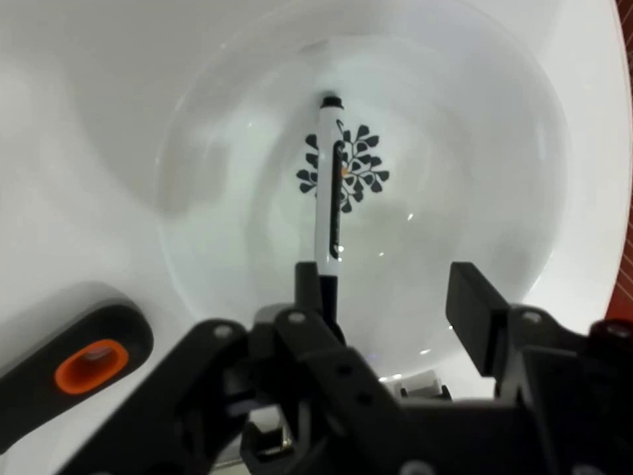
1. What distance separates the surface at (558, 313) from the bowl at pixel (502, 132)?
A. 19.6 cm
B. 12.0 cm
B. 12.0 cm
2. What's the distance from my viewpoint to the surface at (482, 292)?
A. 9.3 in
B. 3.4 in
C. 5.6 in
C. 5.6 in
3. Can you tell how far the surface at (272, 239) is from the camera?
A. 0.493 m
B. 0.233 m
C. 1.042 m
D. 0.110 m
B. 0.233 m
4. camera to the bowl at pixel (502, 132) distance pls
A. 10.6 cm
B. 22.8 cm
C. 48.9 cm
B. 22.8 cm
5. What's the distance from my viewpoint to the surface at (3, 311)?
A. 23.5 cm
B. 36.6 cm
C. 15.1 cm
A. 23.5 cm
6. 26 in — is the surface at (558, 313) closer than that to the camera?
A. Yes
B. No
A. Yes
